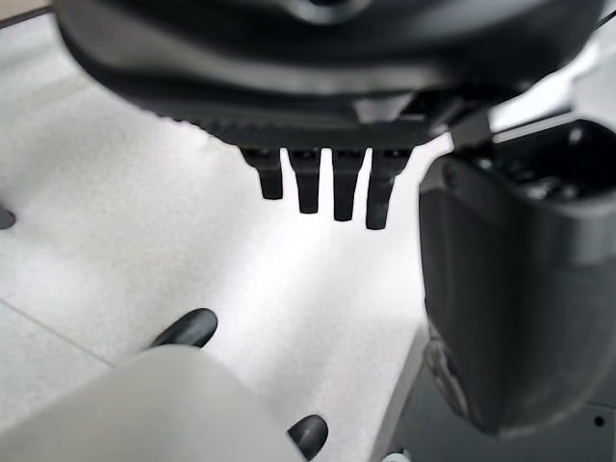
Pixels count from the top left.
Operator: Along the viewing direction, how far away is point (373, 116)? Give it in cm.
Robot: Around 6.2 centimeters.
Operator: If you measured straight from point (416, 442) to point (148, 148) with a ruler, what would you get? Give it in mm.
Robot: My estimate is 723 millimeters.
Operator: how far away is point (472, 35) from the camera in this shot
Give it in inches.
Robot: I'd say 1.7 inches.
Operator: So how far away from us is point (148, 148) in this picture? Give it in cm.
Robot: The camera is 54.6 centimeters from point (148, 148).
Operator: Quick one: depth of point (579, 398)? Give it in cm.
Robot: I'd estimate 6.4 centimeters.
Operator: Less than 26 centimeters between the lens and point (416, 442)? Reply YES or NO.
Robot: NO
